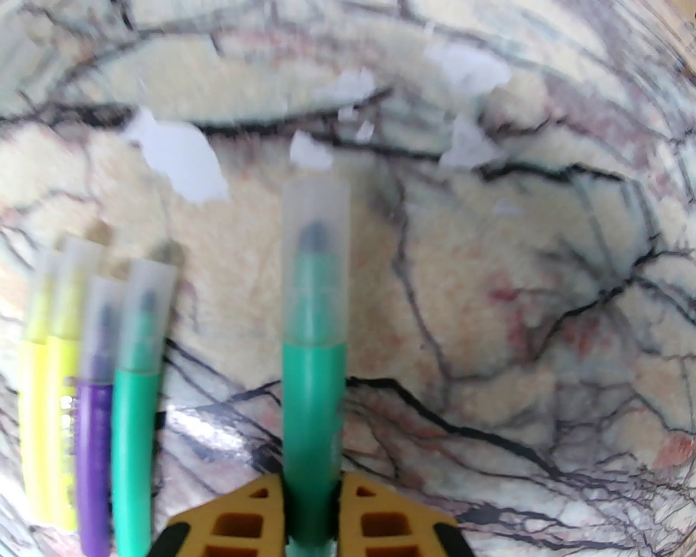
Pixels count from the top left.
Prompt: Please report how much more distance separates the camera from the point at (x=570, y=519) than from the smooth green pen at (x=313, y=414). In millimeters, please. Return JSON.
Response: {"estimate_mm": 26}

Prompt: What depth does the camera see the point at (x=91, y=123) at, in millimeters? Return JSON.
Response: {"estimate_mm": 118}

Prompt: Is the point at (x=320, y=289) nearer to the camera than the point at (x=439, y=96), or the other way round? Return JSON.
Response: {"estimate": "point at (x=320, y=289)"}

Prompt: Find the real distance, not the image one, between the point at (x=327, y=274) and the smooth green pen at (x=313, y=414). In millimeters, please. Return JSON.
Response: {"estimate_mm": 30}

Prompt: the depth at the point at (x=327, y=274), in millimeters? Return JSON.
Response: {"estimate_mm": 76}

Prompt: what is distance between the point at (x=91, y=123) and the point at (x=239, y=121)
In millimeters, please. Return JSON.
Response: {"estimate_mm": 67}

